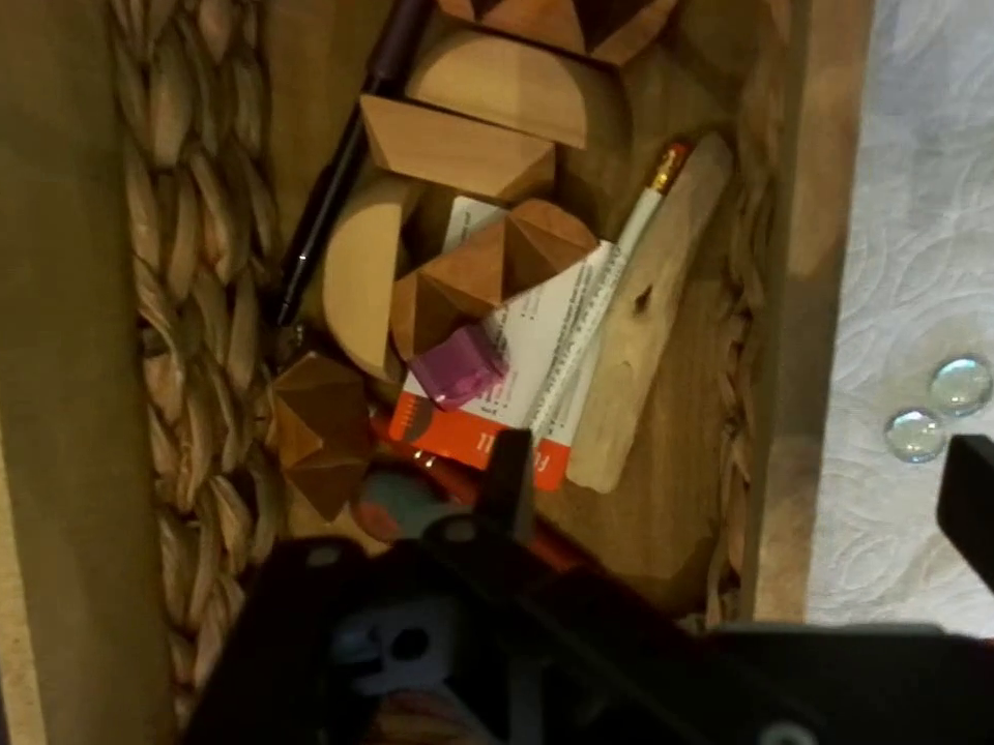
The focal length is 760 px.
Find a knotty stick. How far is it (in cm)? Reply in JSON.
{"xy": [634, 362], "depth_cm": 25.4}
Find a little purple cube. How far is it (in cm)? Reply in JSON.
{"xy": [459, 365], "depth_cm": 25.1}
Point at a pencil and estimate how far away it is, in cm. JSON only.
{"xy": [640, 230], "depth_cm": 24.6}
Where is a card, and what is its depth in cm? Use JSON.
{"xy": [536, 343], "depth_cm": 26.0}
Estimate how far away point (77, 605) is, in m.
0.197
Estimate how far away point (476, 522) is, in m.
0.117
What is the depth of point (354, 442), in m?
0.265
